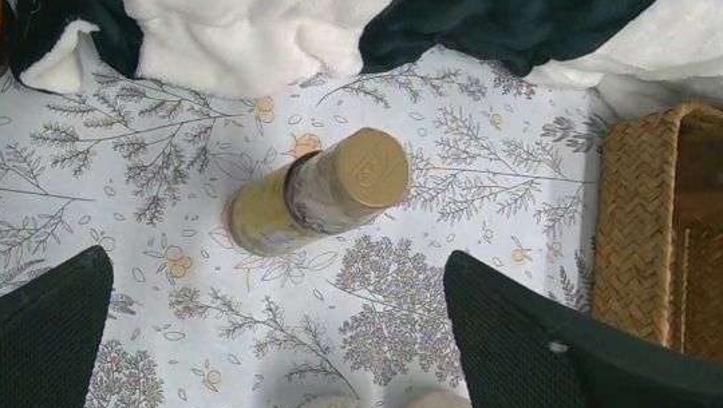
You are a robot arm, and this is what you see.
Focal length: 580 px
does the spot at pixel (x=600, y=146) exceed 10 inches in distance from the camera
Yes
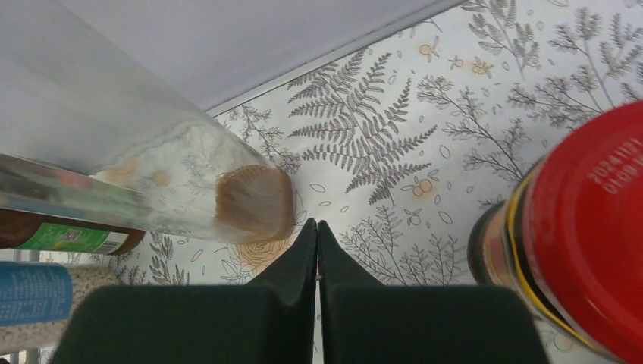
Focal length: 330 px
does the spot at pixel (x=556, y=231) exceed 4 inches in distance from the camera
No
